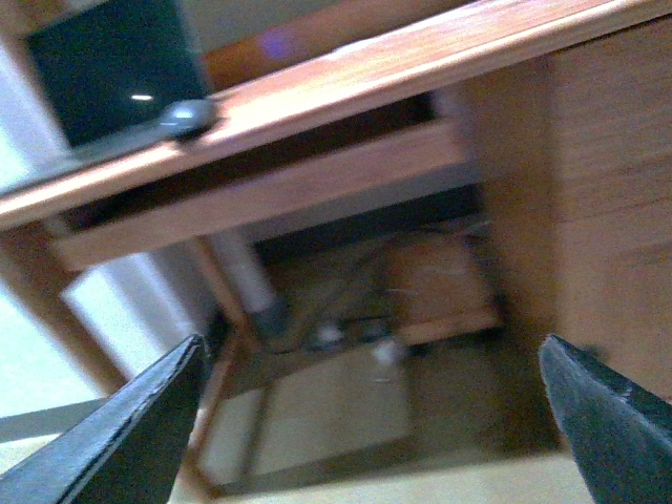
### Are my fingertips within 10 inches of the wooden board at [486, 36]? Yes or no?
no

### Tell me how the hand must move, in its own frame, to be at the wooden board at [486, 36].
5.2 inches to the right, 2.1 inches up, 14.6 inches forward

